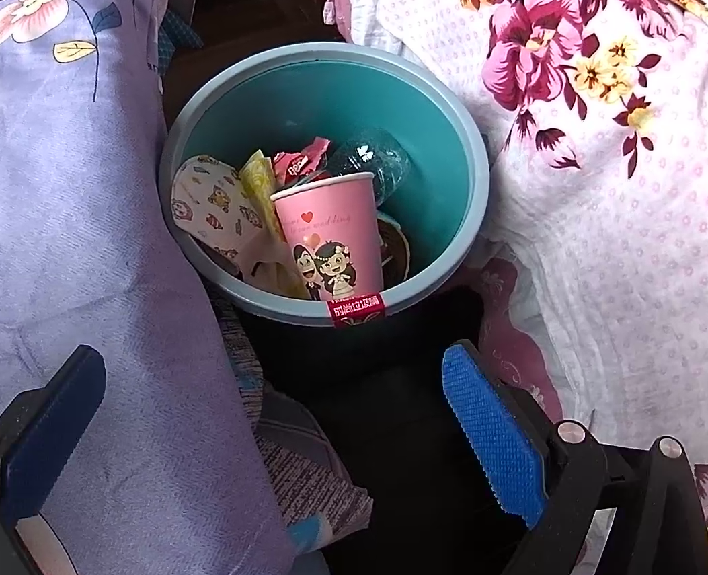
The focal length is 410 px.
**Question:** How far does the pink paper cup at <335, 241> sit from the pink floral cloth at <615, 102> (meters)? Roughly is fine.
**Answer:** Just about 0.20 meters.

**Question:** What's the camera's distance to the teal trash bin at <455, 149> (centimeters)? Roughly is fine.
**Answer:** Roughly 31 centimeters from the viewpoint.

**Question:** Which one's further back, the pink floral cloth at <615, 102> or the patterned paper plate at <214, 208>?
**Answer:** That's the patterned paper plate.

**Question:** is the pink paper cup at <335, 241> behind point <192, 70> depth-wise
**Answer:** No.

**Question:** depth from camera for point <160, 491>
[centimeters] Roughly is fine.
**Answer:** That's 15 centimeters.

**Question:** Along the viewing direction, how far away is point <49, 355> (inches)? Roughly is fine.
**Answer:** Estimated at 6 inches.

